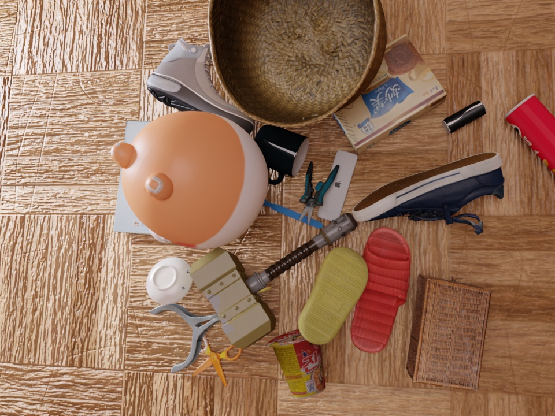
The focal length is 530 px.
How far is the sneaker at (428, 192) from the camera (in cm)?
101.4
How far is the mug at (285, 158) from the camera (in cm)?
108.7
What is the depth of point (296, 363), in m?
0.969
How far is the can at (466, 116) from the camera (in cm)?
104.7
